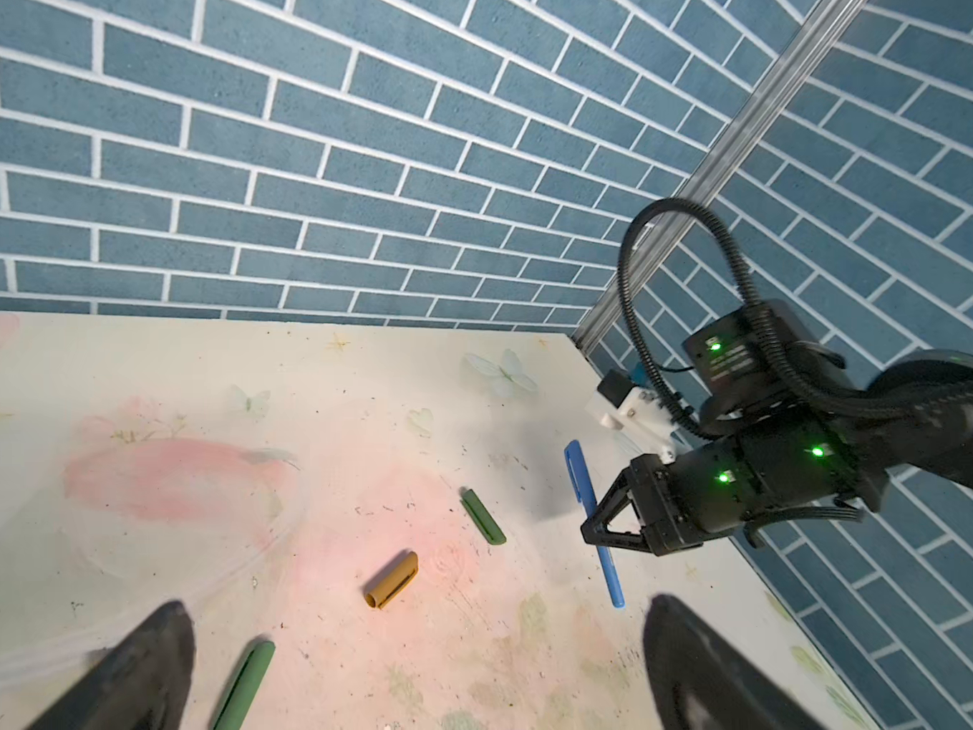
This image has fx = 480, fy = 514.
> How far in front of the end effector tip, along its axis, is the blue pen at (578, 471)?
31.0 centimetres
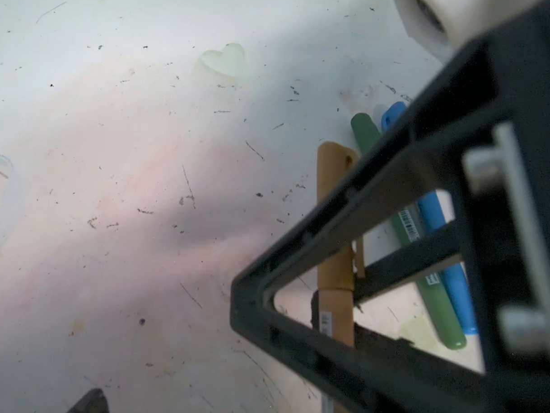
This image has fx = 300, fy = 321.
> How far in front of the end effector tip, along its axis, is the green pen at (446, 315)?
5.6 centimetres
